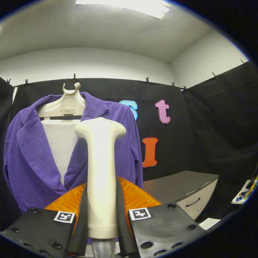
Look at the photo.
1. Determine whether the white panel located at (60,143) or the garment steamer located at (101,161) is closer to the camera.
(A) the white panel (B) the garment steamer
B
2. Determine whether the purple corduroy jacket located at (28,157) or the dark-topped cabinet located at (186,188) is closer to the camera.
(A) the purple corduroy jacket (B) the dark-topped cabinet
A
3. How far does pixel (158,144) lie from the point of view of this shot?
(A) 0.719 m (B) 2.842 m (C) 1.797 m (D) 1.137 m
D
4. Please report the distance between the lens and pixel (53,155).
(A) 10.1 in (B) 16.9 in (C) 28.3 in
A
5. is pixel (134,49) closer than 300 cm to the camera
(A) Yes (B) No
A
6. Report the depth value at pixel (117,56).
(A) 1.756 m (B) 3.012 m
A
